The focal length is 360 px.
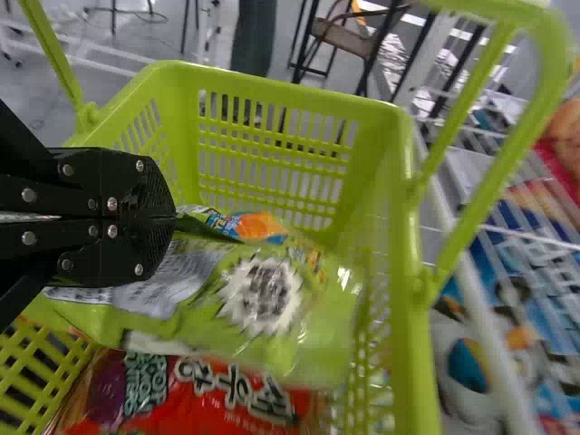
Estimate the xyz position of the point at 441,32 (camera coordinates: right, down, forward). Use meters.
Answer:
(0.139, -0.173, 0.333)

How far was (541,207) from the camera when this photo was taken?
0.364m

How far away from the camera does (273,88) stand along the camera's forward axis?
0.296 meters

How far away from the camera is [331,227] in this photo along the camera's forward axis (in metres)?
0.376

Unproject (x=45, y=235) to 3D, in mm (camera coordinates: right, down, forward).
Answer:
(-70, 6, 100)

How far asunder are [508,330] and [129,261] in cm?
35.9

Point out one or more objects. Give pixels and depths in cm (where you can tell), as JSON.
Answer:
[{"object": "shiny red bag", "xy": [217, 399]}, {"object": "green basket", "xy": [298, 105], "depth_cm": 30.1}, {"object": "green bag", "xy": [272, 294]}]

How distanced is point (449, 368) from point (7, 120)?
0.421 m

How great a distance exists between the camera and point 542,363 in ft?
1.041

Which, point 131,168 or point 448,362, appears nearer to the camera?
point 131,168

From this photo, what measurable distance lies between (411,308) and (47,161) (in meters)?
0.155

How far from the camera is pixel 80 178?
116mm

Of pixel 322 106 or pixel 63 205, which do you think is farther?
pixel 322 106

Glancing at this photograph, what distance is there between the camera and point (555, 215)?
352 millimetres

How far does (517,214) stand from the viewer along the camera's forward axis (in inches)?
14.70

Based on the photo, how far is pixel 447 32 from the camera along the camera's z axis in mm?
333

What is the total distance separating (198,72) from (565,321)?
385 mm

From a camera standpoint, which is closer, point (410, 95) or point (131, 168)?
point (131, 168)
